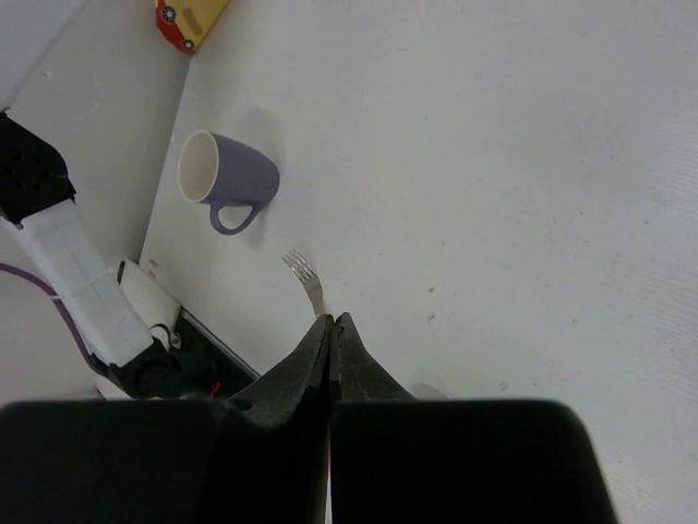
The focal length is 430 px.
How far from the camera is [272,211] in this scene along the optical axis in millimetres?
562

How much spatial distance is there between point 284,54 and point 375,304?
0.350m

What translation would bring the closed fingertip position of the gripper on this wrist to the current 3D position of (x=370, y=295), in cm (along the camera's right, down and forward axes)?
(2.6, 1.3, 31.6)

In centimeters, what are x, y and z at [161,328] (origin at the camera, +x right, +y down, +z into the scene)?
(-30.2, 10.0, 68.6)

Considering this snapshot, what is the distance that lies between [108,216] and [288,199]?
377 millimetres

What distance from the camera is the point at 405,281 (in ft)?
1.444

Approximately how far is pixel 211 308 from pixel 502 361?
424 millimetres

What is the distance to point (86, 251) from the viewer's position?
44.5cm

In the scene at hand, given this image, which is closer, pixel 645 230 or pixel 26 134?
pixel 645 230

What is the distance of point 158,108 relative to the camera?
2.311ft

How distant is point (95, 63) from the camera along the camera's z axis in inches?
24.23

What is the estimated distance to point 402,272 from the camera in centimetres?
44.2

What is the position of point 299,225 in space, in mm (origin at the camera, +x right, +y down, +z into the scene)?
(-64, -49, 531)

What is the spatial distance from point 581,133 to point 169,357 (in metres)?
0.509

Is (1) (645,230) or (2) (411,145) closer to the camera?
(1) (645,230)

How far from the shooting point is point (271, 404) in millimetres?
75

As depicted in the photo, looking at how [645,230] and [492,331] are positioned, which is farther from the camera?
[492,331]

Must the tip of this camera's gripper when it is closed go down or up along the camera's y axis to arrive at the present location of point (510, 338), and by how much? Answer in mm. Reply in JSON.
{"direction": "down", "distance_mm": 45}

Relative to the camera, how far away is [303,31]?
53.7 centimetres

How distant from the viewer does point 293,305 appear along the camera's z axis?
533 mm

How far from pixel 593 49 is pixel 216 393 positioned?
1.915 feet

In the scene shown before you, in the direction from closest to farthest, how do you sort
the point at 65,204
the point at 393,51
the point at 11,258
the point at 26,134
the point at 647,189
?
the point at 647,189 → the point at 26,134 → the point at 65,204 → the point at 393,51 → the point at 11,258

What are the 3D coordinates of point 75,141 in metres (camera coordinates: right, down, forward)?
(-0.413, -0.186, 0.640)

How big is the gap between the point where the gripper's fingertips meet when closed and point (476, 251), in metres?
0.276

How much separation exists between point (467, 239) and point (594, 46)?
0.605 feet

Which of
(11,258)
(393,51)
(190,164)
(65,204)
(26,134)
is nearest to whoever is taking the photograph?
(26,134)

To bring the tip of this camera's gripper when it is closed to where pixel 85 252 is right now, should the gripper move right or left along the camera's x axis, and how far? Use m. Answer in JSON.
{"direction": "left", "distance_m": 0.271}
